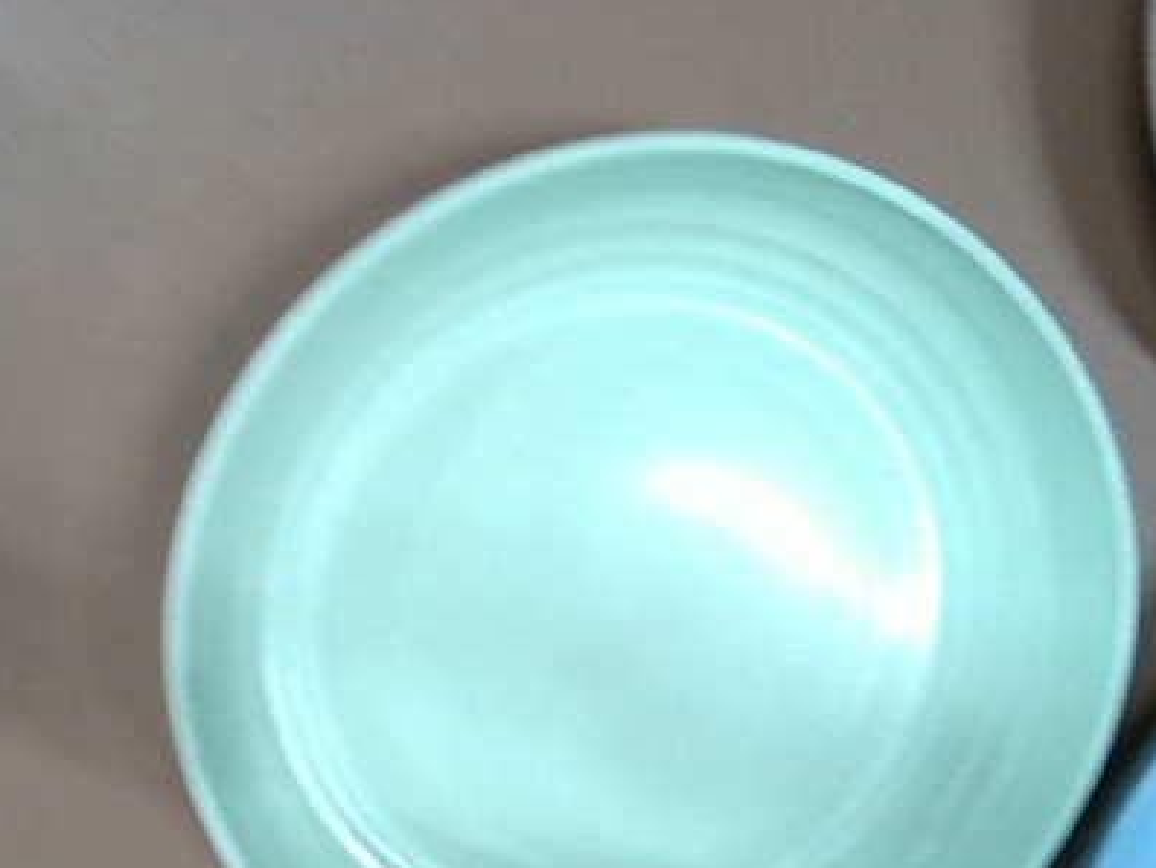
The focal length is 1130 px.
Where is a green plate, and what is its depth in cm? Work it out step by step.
Position in the image: (653, 589)
Edges: (236, 387), (1084, 799)
Size in the image = √((1084 − 236)² + (799 − 387)²) = 943 px
Actual size ≈ 19.8 cm
Depth = focal length × actual size ÷ size in the image = 1130 × 19.8 ÷ 943 = 23.7 cm
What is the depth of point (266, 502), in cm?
22.7
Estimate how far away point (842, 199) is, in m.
0.213
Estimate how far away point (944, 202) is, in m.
0.239
